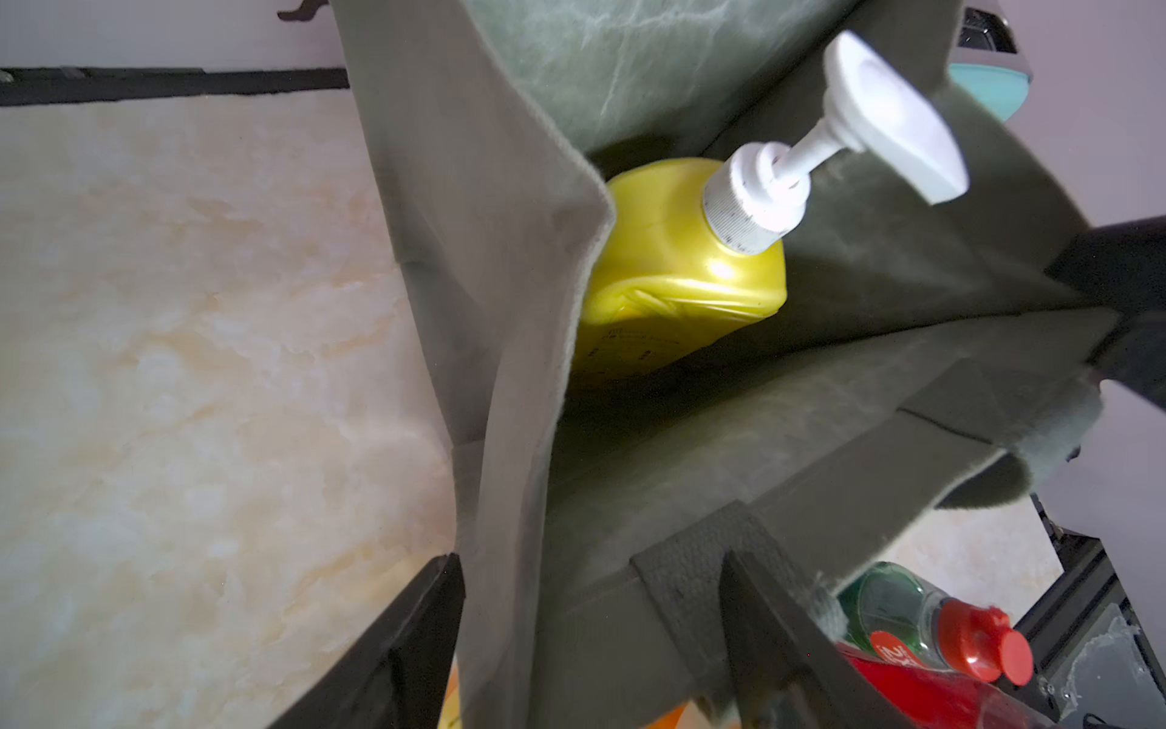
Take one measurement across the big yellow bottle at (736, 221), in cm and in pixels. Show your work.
True size: about 6.9 cm
Edge pixels: (697, 158), (785, 297)
Apparent size = sqrt((785 - 697)^2 + (297 - 158)^2) = 165 px
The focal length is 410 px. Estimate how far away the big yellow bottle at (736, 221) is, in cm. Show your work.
Depth = focal length * true size / apparent size = 410 * 6.9 / 165 = 17.1 cm
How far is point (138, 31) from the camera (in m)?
0.31
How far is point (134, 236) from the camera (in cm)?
28.3
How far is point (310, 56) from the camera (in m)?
0.36
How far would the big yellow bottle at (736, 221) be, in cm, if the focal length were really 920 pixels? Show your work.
Depth = focal length * true size / apparent size = 920 * 6.9 / 165 = 38.5 cm
